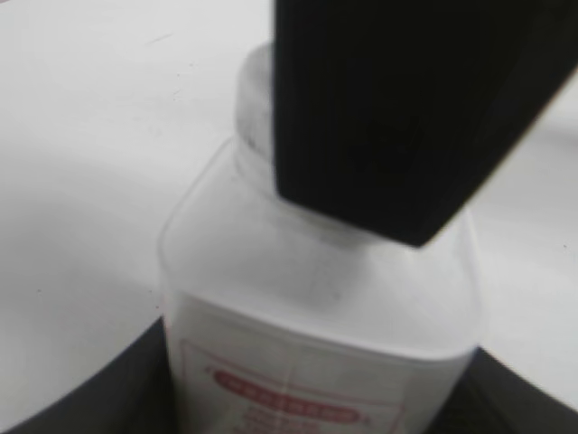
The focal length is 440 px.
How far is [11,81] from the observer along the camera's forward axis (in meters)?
0.222

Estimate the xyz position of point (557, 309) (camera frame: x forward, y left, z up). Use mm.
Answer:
(155, -93, -37)

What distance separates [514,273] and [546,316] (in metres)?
0.018

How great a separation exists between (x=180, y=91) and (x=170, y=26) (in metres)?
0.076

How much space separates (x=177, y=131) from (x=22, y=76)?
91 millimetres

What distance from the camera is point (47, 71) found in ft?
0.762

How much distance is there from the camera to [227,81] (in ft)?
0.799

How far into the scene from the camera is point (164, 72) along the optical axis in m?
0.243

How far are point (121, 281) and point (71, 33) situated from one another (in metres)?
0.187

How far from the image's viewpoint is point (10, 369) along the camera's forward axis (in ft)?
0.404

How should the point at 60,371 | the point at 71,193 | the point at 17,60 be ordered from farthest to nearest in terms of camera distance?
the point at 17,60
the point at 71,193
the point at 60,371

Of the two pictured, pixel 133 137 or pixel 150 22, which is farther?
pixel 150 22

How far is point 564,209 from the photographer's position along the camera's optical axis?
19.4 cm

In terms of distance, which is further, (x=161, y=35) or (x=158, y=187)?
(x=161, y=35)

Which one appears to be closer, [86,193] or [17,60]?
[86,193]

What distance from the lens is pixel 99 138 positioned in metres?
0.198

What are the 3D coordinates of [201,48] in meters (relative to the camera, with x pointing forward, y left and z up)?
(0.267, 0.052, 0.092)

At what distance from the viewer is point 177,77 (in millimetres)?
241

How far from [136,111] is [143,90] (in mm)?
19

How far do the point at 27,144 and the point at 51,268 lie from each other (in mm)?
71

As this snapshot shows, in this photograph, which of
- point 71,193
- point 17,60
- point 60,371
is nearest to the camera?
point 60,371

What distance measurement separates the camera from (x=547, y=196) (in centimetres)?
19.9

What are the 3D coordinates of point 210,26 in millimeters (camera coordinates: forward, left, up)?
(288, 50, 113)
